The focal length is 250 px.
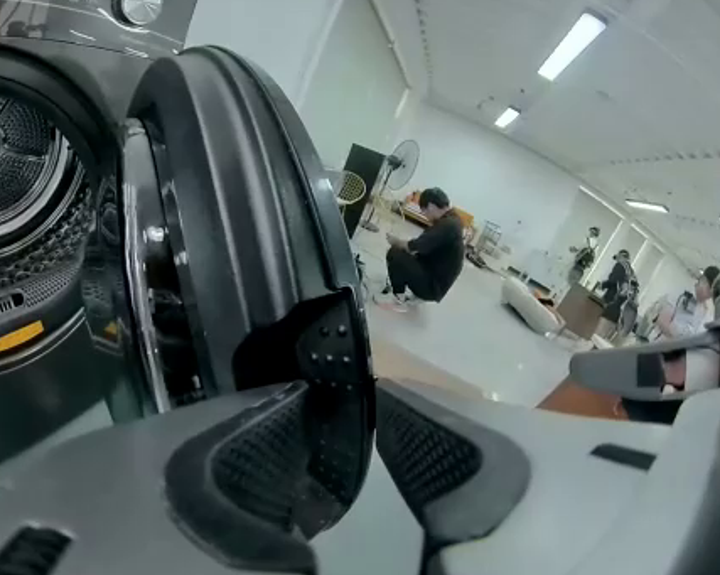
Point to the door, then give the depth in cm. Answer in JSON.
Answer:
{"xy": [228, 214], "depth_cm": 8.4}

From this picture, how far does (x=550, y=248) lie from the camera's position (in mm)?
4807

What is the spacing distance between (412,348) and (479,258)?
3948 mm

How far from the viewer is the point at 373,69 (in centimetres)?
247.5

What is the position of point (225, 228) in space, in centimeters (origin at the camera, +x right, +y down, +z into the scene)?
(-5.0, -2.1, 8.5)

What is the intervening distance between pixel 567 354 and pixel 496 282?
71.71 inches

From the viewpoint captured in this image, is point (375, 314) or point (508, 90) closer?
point (375, 314)

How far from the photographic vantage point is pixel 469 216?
16.768 feet

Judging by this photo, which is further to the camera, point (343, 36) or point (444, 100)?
point (444, 100)

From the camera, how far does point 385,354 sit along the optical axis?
4.100ft

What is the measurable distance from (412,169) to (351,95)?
4.584 ft

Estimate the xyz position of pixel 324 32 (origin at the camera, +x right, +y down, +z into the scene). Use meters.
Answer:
(-0.220, -1.813, 1.303)

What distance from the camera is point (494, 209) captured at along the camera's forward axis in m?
4.92

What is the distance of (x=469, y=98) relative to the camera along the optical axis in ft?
12.52

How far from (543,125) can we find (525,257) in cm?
270.5

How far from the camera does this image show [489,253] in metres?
5.19

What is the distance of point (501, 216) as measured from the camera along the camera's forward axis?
492.6 centimetres

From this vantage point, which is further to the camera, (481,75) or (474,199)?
(474,199)
